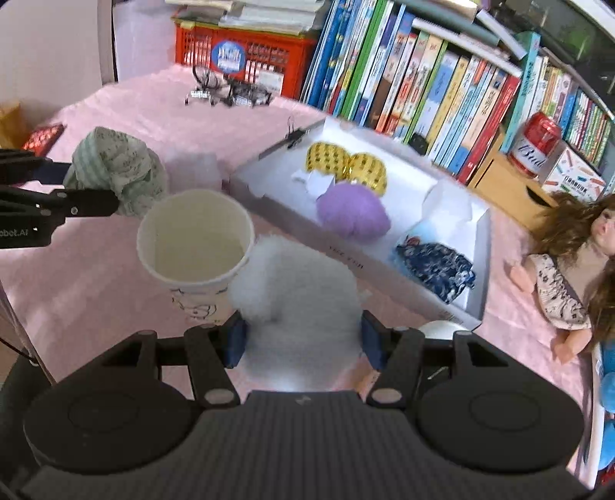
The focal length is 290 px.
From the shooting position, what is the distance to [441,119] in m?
0.453

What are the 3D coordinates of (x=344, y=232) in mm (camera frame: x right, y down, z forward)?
(41, -13, 291)

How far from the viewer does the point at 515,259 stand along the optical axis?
0.355m

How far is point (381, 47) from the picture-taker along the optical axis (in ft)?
1.321

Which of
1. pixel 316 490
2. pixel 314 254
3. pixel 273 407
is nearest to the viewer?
pixel 316 490

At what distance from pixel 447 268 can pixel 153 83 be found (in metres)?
0.649

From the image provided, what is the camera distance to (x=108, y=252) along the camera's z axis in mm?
236

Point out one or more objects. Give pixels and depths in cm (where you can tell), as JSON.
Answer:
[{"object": "white box", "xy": [481, 269], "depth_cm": 29.4}, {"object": "purple ball", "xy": [354, 212], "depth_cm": 29.0}, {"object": "empty paper cup", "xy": [196, 239], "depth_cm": 18.6}, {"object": "doll", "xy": [557, 285]}, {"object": "blue patterned pouch", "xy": [438, 269], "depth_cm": 24.1}]

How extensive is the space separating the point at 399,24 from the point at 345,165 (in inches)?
11.69

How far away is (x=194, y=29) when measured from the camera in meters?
0.486

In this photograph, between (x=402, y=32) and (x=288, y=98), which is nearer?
(x=402, y=32)

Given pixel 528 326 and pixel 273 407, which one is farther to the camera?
pixel 528 326

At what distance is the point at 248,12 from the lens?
16.17 inches

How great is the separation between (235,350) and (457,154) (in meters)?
0.528

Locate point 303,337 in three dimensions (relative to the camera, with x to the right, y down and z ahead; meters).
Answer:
(-0.001, 0.040, 0.120)

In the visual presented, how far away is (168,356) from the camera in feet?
0.264

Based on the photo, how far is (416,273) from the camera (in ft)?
0.851

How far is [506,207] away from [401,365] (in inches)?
19.96
